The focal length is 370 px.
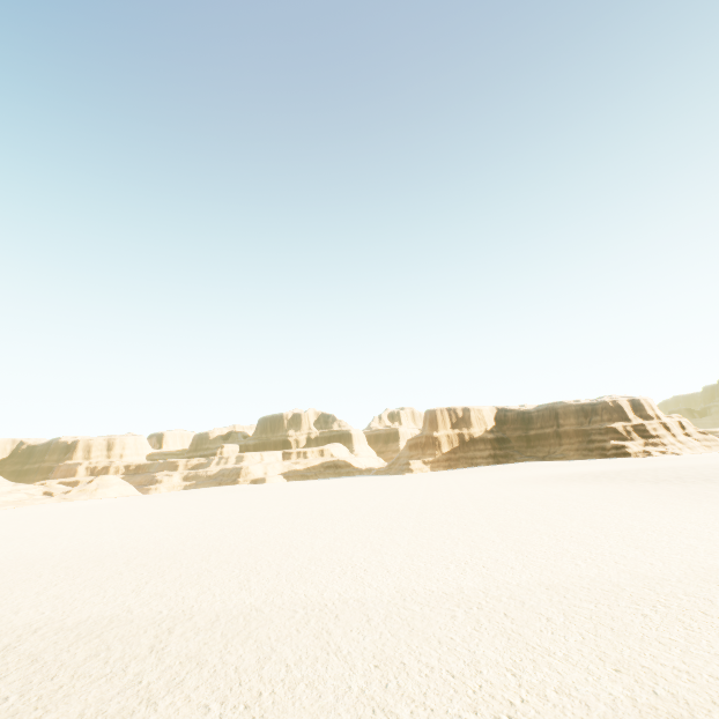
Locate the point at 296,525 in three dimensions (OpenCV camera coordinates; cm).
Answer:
(-388, 1032, 2256)

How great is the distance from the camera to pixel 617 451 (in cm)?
7307

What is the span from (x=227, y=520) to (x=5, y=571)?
13201 millimetres

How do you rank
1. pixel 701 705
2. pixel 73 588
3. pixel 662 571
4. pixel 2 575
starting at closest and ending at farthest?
pixel 701 705
pixel 662 571
pixel 73 588
pixel 2 575

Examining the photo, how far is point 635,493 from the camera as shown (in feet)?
82.5

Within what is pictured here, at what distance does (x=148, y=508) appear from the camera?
4675cm

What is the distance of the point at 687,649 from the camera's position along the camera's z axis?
6069 millimetres

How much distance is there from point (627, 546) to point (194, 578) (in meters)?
14.6

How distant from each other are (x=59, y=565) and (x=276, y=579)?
11872mm

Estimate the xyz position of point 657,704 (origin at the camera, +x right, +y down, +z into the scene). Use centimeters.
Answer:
(388, 454, 484)

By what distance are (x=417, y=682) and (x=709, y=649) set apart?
478cm

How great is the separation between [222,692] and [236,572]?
7.66 m

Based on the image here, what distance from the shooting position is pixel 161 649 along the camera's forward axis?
7.45 m

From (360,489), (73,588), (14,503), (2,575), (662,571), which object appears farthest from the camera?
(14,503)

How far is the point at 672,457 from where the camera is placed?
63.3m

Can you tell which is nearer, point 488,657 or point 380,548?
point 488,657

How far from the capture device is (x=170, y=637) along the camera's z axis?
7.96m

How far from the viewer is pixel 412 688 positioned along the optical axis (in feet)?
18.2

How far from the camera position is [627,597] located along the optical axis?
27.2ft

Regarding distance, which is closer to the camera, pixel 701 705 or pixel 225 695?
pixel 701 705

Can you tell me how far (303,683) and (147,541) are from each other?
19.5 m

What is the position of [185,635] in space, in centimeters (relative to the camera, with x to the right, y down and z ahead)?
(-383, 611, 802)
